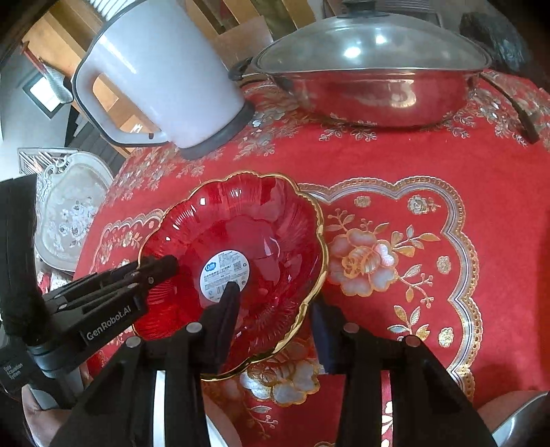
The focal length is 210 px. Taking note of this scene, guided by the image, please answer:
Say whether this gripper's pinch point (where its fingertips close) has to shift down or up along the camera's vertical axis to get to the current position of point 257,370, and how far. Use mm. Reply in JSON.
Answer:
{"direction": "down", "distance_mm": 54}

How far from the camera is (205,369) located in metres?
0.063

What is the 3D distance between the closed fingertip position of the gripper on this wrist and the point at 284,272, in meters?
0.017

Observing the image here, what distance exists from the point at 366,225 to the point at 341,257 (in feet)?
0.095

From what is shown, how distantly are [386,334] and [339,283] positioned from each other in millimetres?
45

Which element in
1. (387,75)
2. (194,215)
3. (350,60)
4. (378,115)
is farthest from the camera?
(350,60)

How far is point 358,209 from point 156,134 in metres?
0.287

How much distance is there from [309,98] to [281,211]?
105 millimetres

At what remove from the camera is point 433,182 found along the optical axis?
12.4cm

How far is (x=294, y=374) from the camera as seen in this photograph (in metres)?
0.110

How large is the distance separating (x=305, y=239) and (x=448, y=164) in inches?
5.43

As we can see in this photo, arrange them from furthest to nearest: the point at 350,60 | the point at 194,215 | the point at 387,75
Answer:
1. the point at 350,60
2. the point at 194,215
3. the point at 387,75

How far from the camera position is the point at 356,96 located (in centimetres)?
12.3

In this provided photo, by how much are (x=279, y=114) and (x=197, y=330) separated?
0.853ft

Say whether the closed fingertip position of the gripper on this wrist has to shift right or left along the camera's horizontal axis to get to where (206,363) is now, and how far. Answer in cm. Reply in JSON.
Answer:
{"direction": "left", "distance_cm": 2.5}

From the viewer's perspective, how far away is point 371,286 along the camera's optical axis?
4.61 inches

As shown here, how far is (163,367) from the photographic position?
63 mm

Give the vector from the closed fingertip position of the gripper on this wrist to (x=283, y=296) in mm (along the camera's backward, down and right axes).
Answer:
(-4, 5, 6)

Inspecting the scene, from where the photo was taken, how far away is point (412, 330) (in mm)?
94

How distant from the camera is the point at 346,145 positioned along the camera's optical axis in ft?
0.573

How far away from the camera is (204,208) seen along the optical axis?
0.584 feet

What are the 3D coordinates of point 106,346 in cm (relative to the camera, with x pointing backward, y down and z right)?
(-19.6, 15.9, -23.3)

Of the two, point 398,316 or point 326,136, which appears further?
point 326,136

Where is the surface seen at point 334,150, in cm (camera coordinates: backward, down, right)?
(-17.8, -7.6, 5.7)

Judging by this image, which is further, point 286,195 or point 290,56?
point 290,56

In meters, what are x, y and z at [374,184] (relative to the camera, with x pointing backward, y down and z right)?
(-0.146, -0.038, 0.078)

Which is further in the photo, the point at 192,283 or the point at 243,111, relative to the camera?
the point at 243,111
